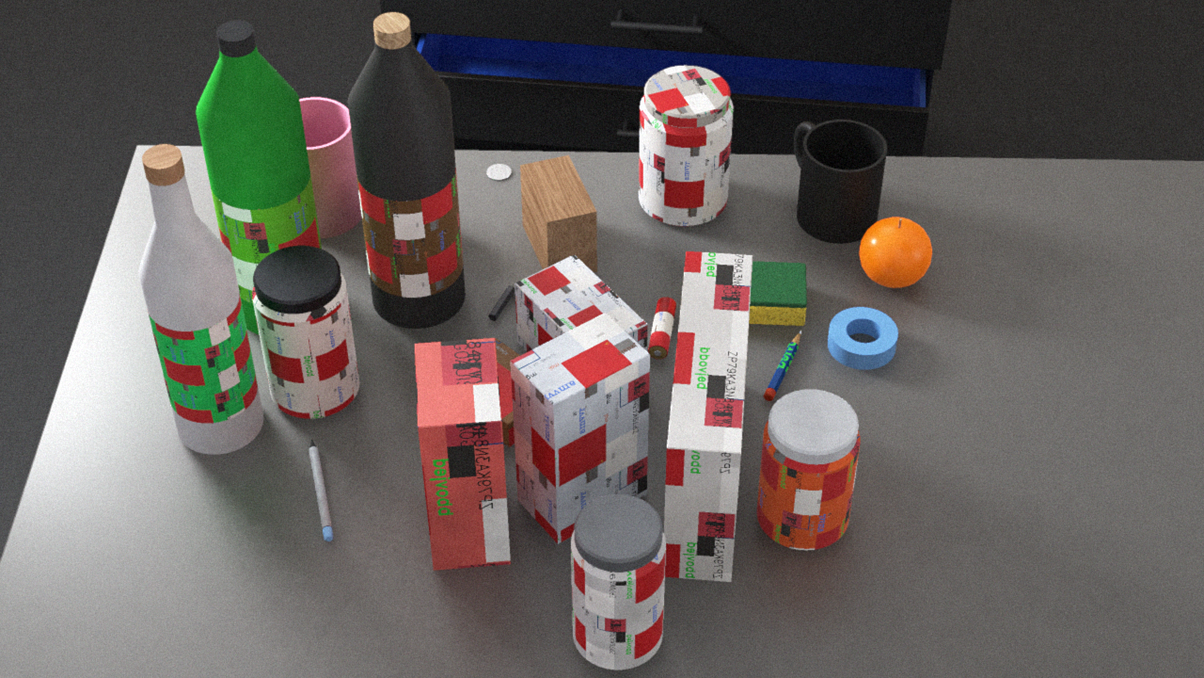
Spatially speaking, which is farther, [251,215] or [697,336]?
[251,215]

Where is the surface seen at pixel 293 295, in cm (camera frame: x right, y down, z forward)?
(-25.7, -3.6, 151.8)

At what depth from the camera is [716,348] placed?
57.16 inches

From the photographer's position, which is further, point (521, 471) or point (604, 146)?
point (604, 146)

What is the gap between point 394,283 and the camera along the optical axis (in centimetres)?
165.9

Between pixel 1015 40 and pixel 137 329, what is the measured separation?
1874 mm

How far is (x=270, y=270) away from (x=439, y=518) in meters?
0.27

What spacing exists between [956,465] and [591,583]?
392mm

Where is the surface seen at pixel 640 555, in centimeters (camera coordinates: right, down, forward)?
(2.8, 15.8, 133.1)

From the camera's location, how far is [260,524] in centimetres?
152.9

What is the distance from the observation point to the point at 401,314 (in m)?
1.68

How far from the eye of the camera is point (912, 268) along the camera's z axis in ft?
5.56

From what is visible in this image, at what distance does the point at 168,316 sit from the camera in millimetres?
1470

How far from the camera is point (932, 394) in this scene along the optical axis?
1.63 m

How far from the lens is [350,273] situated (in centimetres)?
174.9

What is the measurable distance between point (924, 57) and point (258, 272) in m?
1.18

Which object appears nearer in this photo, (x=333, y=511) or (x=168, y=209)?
(x=168, y=209)
